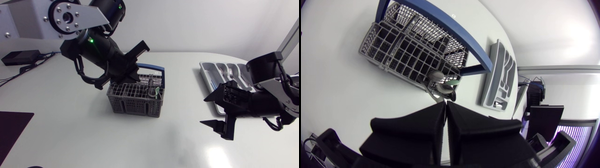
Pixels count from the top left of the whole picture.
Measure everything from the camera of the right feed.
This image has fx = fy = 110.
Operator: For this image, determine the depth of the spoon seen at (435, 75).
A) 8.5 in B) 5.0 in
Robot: A) 8.5 in
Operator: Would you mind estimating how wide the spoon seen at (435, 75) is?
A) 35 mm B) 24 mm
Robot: B) 24 mm
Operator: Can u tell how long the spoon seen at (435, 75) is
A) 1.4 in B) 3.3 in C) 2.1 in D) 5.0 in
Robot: A) 1.4 in
